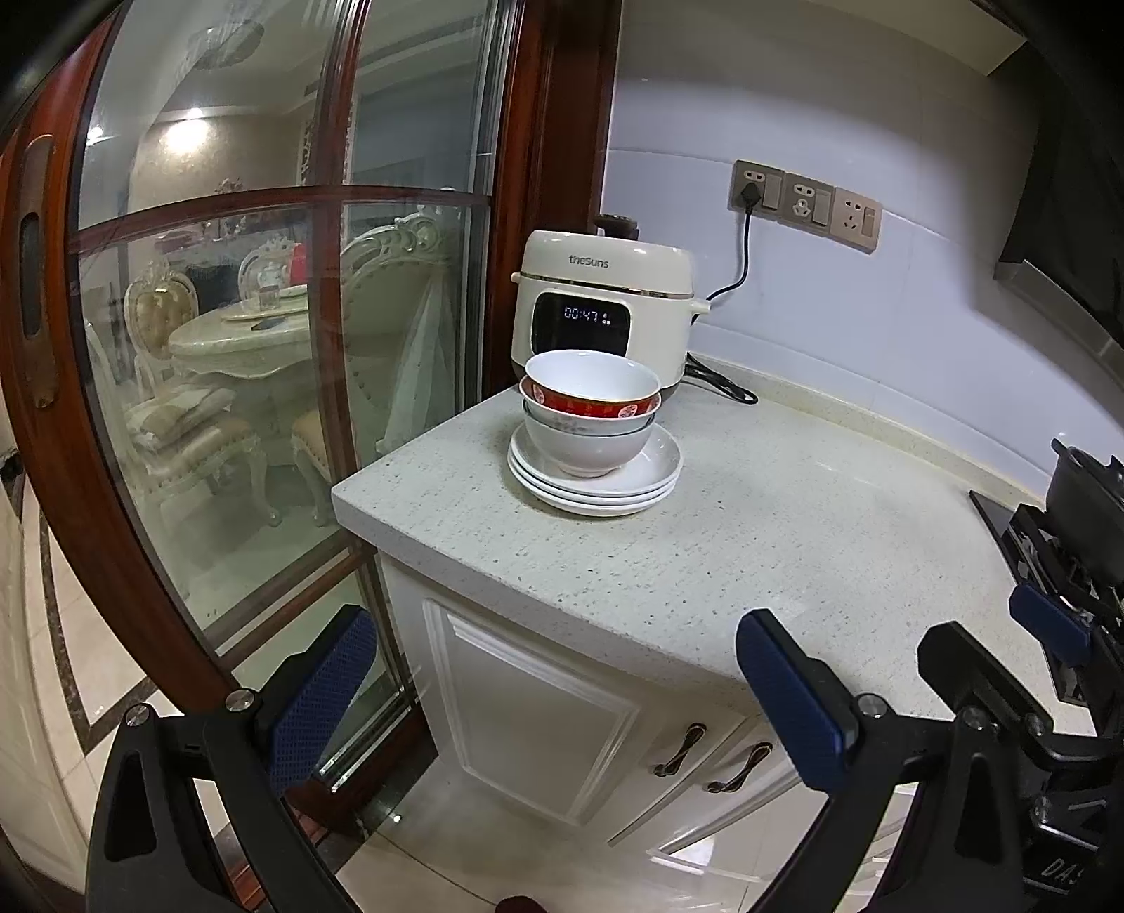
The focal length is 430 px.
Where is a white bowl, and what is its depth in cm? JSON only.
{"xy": [583, 454], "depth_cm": 29.7}
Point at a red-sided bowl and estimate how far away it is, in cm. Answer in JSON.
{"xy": [579, 381], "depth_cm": 34.3}
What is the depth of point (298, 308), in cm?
42.0
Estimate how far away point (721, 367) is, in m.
0.68
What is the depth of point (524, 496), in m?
0.34
